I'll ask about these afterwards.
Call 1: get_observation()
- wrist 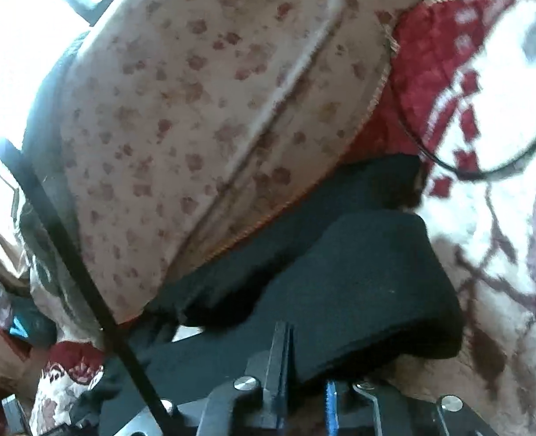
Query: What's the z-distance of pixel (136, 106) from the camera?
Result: roughly 0.404 m
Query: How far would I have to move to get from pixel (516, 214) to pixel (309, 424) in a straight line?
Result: roughly 0.159 m
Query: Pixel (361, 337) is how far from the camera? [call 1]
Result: roughly 0.078 m
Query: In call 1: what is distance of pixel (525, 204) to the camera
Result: roughly 0.094 m
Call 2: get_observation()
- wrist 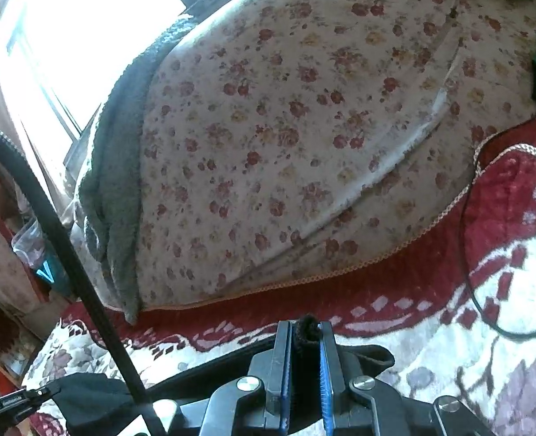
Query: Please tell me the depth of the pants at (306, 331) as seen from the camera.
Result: roughly 0.107 m
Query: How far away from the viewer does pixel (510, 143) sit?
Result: roughly 0.208 m
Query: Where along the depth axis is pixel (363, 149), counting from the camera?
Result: roughly 0.357 m
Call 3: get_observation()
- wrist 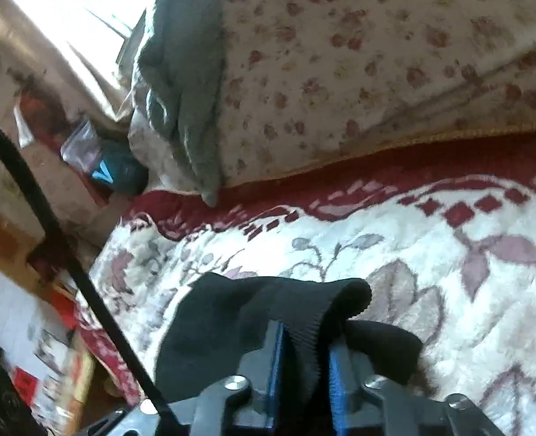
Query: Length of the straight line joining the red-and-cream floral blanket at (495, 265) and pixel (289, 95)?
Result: roughly 0.367 m
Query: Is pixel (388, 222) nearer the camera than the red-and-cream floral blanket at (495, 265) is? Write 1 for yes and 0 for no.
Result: 0
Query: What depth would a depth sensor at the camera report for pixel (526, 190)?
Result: roughly 0.151 m
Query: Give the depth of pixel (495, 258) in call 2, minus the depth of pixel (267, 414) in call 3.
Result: 0.127 m
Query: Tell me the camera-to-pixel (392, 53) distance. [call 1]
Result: roughly 0.234 m
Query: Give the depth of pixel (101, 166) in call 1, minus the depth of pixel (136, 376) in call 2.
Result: 0.398 m
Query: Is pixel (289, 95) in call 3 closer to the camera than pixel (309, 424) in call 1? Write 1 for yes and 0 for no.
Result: 0
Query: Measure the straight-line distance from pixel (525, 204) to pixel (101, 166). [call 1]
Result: roughly 0.593 m
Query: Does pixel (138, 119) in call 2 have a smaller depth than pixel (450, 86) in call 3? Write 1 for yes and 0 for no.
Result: 0
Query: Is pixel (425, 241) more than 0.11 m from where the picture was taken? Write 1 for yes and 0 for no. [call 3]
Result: 1
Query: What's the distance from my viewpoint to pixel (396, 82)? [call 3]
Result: roughly 0.278 m
